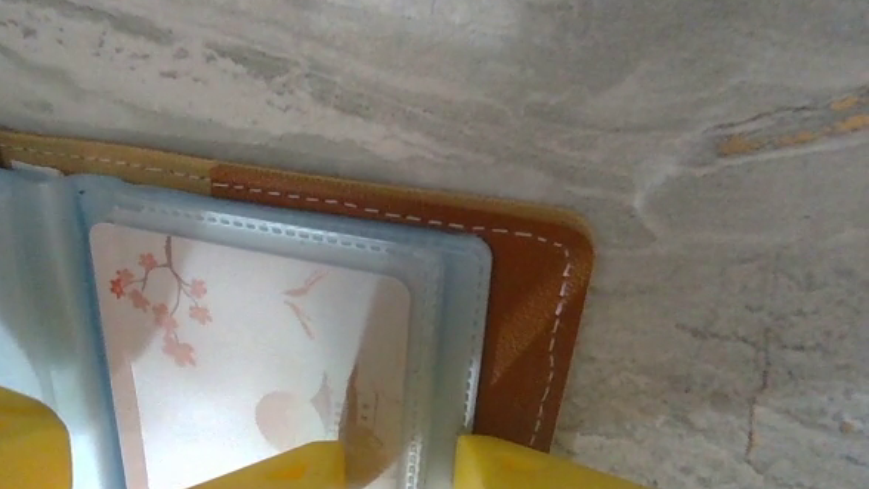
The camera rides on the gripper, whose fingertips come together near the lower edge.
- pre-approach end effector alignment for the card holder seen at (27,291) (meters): 0.070 left, 0.019 up
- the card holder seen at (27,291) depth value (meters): 0.107
